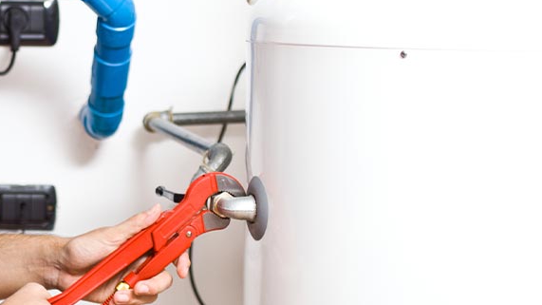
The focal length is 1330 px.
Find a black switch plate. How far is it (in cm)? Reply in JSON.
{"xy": [34, 24], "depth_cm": 204.4}
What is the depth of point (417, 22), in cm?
138.4
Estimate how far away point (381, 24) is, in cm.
139.9
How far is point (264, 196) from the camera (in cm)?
153.3
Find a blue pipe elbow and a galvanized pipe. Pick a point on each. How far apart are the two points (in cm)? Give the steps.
Blue pipe elbow: at (105, 28), depth ≈ 190.9 cm
Galvanized pipe: at (209, 162), depth ≈ 179.0 cm
Gap in the image plane ≈ 24.0 cm
Depth gap = 190.9 - 179.0 = 11.9 cm
Distance = √(gap in the image plane² + depth gap²) = √(24.0² + 11.9²) = 26.8 cm
